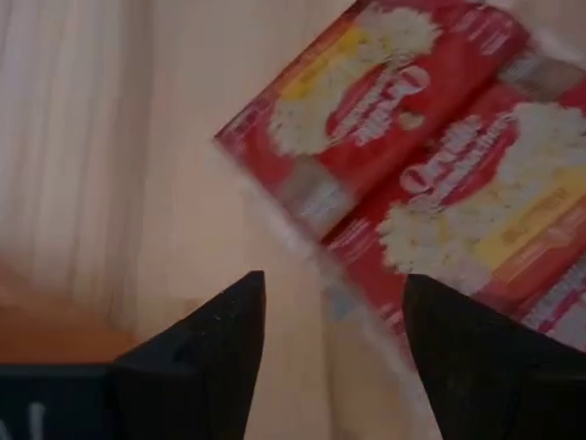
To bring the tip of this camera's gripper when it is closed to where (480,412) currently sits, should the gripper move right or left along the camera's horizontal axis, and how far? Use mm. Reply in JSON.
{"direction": "right", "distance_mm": 20}

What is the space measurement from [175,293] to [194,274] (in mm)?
16

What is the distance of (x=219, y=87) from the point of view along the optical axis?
27.2cm

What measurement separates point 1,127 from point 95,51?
0.303 feet

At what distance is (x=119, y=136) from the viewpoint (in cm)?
27.9

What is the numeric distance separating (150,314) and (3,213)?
143mm

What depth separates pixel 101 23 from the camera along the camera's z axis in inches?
12.47

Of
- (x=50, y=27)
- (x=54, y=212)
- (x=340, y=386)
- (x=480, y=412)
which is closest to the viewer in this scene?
(x=480, y=412)

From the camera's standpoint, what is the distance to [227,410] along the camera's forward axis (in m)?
0.070

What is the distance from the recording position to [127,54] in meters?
0.301

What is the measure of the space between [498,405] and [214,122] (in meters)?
0.239

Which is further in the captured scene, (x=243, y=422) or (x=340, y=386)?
(x=340, y=386)

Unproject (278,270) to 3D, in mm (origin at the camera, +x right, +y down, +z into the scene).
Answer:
(-8, 29, 225)

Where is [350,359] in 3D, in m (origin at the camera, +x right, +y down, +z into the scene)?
(0.030, 0.072, 0.202)

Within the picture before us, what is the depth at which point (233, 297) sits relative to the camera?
0.086 meters

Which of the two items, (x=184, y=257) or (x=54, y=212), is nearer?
(x=184, y=257)

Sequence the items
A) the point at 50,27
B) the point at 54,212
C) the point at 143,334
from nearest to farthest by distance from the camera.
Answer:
the point at 143,334
the point at 54,212
the point at 50,27

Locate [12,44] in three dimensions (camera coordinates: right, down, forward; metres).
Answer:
(-0.233, -0.146, 0.334)

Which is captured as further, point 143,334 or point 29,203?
point 29,203

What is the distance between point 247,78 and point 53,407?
259 mm

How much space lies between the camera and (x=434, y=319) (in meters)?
0.084

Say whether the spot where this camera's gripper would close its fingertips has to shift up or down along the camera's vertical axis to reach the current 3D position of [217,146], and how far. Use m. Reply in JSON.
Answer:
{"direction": "up", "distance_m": 0.068}

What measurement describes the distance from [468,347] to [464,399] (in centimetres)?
1.1

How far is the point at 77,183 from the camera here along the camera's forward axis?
27.5 centimetres

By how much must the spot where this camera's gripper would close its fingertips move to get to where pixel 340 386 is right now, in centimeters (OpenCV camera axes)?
(1.1, 6.5, 9.0)

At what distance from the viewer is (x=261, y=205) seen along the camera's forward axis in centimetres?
23.9

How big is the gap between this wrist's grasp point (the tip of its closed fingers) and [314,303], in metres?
0.109
